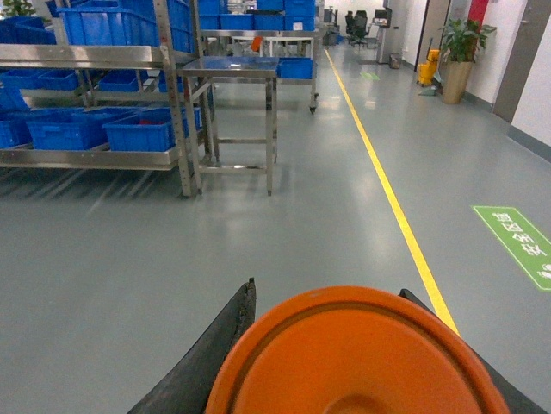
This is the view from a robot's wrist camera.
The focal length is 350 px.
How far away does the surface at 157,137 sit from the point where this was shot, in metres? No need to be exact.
approx. 1.96 metres
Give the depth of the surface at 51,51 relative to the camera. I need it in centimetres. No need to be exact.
approx. 170 centimetres
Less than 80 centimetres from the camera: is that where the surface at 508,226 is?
no
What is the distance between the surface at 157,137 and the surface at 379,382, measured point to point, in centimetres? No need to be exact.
approx. 208 centimetres
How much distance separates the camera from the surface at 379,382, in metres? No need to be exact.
approx. 0.06 metres
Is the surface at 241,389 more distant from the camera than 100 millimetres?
no
